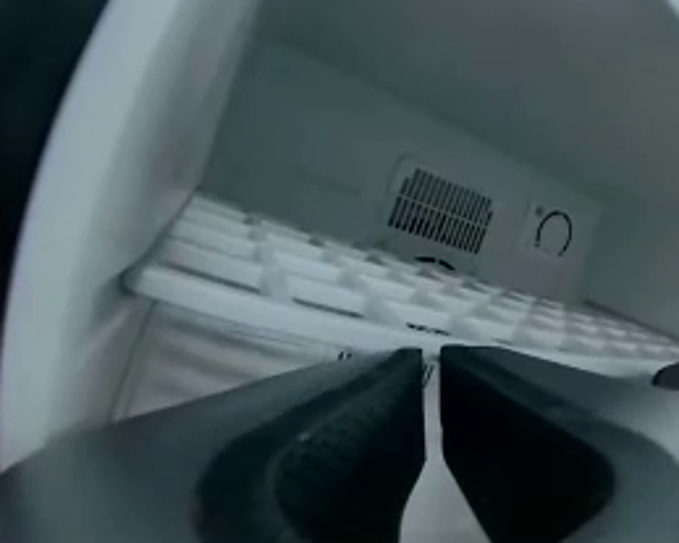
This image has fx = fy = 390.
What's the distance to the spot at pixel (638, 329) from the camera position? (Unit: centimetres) Looks like 28.1 centimetres.
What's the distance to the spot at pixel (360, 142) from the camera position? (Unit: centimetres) Looks like 25.8 centimetres.
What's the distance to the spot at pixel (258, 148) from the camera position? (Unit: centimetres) Looks like 24.3 centimetres.
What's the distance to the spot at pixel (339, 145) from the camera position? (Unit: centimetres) Looks like 25.5 centimetres.
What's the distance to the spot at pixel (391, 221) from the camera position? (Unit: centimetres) Looks like 28.5 centimetres.
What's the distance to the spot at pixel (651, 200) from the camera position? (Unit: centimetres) Looks like 25.7 centimetres.
